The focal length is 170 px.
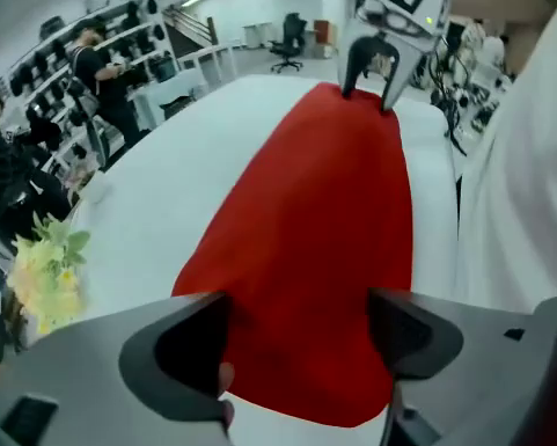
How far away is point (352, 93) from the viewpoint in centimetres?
20.0

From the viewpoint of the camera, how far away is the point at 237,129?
29.5 centimetres

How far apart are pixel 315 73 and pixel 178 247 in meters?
3.836

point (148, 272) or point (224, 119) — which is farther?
point (224, 119)

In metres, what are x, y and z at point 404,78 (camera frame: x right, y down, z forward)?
(0.147, -0.173, 0.134)

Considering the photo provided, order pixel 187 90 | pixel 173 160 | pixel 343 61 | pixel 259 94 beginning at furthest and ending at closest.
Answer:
pixel 187 90 → pixel 259 94 → pixel 173 160 → pixel 343 61

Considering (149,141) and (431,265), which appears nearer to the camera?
(431,265)

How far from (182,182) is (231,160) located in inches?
3.11

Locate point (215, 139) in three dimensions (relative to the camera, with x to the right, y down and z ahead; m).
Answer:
(-0.115, -0.146, 0.289)

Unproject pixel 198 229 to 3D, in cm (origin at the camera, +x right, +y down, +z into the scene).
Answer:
(-9.1, 0.9, 19.6)

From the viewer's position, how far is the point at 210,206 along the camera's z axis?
0.691 ft

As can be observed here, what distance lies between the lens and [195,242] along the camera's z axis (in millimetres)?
189

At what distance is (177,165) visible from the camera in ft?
0.880

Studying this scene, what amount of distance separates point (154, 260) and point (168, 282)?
3.6cm

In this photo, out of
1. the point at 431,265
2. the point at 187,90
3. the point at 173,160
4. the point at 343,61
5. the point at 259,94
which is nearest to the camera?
the point at 431,265

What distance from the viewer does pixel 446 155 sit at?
0.644 feet

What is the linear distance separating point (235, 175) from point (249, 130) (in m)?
0.114

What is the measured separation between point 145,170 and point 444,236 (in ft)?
1.504

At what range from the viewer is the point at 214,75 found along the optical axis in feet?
10.057

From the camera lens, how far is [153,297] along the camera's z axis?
0.163m

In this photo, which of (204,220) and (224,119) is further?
(224,119)

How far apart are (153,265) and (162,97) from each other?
2.109m

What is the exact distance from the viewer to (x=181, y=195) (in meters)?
0.229
